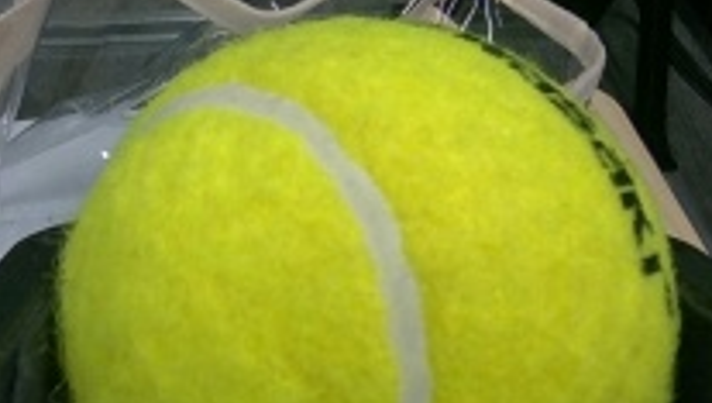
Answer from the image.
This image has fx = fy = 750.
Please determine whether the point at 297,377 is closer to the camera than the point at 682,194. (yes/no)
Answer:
yes
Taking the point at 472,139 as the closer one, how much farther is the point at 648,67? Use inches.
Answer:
51.5
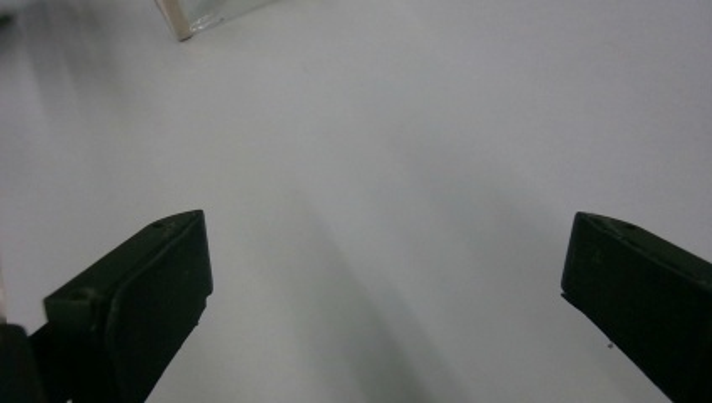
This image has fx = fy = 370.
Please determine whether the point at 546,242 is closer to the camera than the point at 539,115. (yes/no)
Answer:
yes
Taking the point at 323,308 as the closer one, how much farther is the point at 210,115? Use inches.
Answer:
2.5
